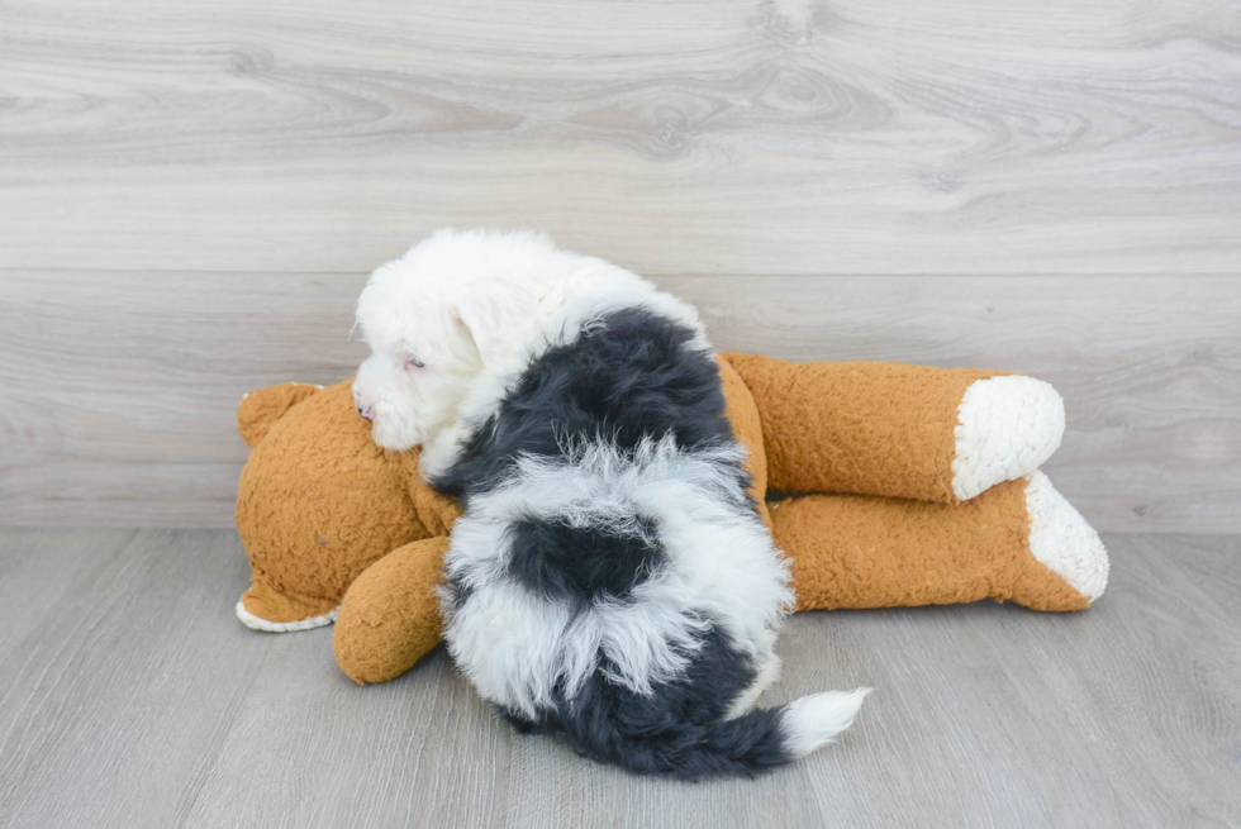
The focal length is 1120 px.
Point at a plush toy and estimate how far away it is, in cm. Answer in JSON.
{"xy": [813, 487], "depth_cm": 78.6}
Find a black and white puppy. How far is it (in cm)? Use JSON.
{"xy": [589, 504], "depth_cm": 61.2}
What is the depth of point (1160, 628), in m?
0.756
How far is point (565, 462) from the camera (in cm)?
62.1
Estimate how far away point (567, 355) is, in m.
0.634
